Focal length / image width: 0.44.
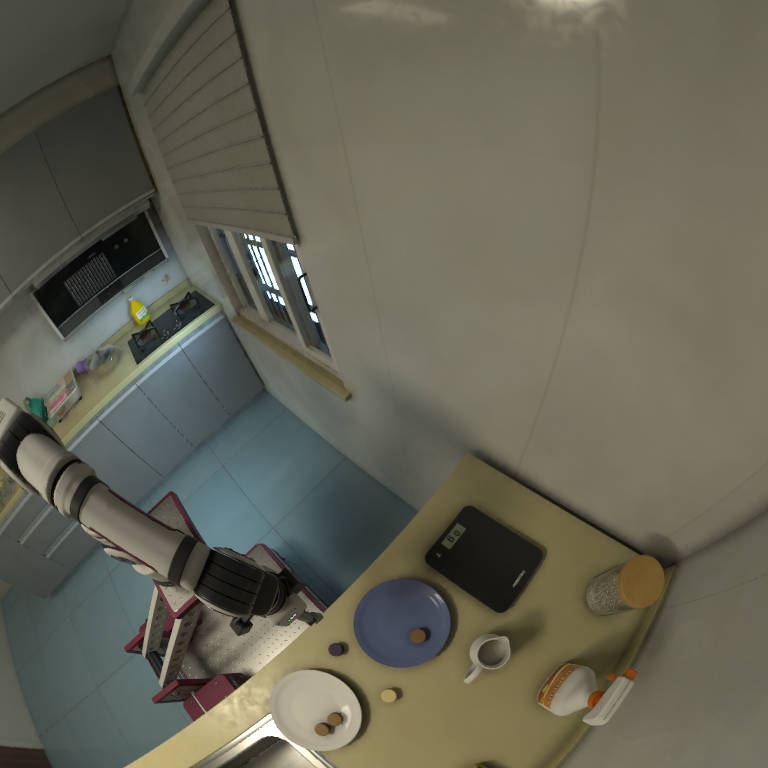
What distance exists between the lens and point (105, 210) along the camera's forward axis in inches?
45.32

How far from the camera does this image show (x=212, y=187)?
0.860 metres

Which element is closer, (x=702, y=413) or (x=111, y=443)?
(x=702, y=413)

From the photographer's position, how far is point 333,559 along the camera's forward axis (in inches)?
60.27

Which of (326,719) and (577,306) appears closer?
(577,306)

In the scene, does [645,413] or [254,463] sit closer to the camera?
[645,413]

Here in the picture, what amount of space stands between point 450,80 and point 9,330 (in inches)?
97.69

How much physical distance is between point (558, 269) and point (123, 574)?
8.606ft

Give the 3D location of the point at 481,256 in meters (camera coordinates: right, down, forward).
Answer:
(0.143, -0.187, 0.459)

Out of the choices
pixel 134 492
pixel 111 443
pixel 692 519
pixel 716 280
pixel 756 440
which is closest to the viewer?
pixel 716 280

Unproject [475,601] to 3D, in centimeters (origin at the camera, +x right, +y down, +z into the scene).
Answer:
(19.2, 45.7, 59.1)

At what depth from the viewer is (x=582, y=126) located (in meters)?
0.237

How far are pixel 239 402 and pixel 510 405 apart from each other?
6.404 ft

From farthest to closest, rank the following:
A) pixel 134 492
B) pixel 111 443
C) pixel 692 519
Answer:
1. pixel 134 492
2. pixel 111 443
3. pixel 692 519

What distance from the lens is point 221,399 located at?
2.022 metres

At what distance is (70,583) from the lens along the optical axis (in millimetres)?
1407

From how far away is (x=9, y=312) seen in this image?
1.077 m

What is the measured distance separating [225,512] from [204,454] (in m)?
0.506

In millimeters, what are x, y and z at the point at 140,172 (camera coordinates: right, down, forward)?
(-1269, -1102, 1194)

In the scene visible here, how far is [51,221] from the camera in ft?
3.077

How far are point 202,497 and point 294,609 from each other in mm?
1842

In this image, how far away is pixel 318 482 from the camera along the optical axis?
6.033ft

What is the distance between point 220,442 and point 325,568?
45.76 inches
